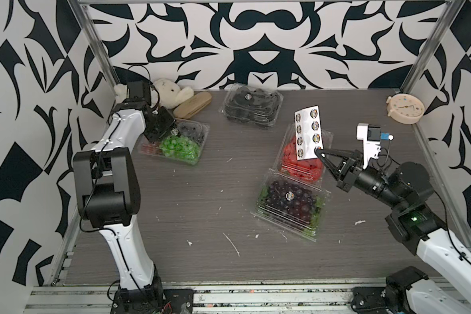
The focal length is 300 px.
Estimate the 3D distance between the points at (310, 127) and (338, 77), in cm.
60.1
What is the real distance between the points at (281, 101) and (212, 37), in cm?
33.9
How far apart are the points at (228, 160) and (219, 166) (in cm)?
3.6
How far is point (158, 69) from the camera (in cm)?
119.0
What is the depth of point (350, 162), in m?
0.641
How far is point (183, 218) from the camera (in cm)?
90.1
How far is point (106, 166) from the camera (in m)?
0.557
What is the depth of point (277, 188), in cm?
88.3
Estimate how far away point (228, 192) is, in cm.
95.5
